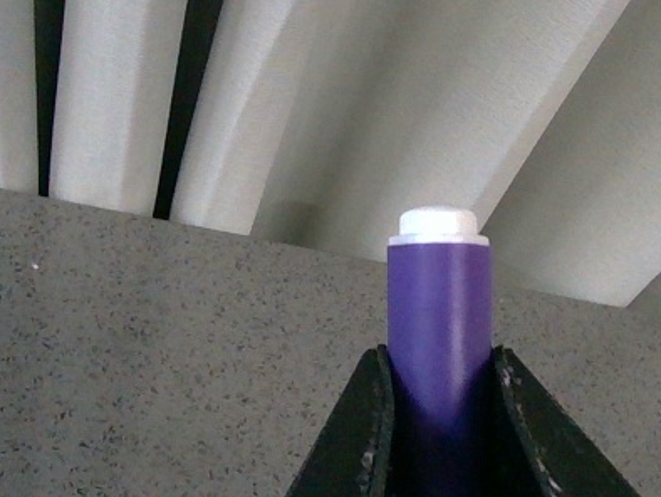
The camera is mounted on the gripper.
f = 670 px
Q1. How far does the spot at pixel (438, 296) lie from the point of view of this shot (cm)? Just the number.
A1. 8.9

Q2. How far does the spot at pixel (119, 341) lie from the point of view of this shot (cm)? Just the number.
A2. 30.0

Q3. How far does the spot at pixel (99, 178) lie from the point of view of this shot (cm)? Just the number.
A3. 34.1

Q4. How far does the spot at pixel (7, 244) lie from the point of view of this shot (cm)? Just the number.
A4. 31.7

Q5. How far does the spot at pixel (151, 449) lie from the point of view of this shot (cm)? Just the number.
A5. 26.9

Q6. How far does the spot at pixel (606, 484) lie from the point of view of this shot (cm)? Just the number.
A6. 6.9

